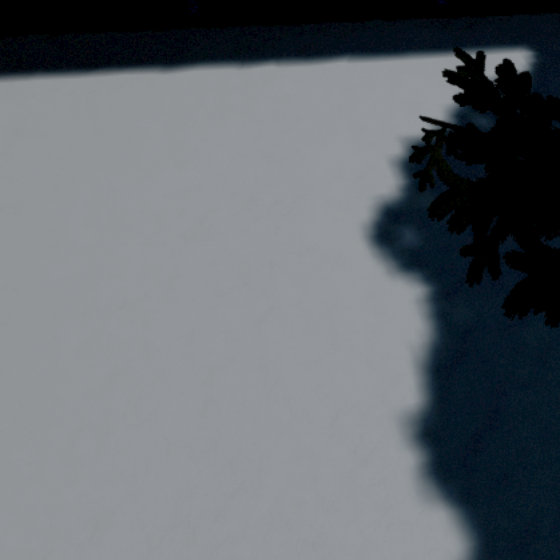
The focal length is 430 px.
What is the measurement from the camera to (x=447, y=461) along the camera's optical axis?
7.87ft

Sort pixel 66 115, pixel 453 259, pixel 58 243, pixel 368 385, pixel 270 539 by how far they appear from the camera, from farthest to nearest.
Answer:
pixel 66 115 > pixel 453 259 > pixel 58 243 > pixel 368 385 > pixel 270 539

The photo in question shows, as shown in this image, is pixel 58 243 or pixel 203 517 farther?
pixel 58 243

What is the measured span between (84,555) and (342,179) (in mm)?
2655

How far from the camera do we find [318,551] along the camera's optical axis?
216 centimetres

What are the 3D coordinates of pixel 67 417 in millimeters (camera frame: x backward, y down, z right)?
(-2291, 714, -1119)

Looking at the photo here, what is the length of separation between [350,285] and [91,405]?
1.66 metres

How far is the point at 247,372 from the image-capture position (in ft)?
8.11

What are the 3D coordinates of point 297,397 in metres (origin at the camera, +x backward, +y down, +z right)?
(-2.44, 0.64, 0.09)

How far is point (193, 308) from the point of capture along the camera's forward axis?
2611 millimetres

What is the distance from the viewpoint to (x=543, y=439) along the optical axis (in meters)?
2.49

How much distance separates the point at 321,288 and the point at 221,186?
104 cm

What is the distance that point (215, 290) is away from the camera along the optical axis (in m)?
2.67

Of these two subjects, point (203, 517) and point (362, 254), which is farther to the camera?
point (362, 254)

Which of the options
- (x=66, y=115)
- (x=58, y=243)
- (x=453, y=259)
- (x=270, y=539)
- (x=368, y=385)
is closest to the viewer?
(x=270, y=539)

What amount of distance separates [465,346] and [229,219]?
1.70 m

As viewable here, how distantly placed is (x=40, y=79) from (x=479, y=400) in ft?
12.9

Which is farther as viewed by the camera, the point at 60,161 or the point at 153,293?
the point at 60,161

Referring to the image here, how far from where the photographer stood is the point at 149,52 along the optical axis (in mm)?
3560

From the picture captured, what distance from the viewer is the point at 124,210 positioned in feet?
9.37

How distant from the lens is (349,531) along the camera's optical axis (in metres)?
2.21

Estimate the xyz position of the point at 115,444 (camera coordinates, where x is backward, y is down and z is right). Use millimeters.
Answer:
(-2257, 833, -846)

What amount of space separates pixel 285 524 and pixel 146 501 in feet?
2.25
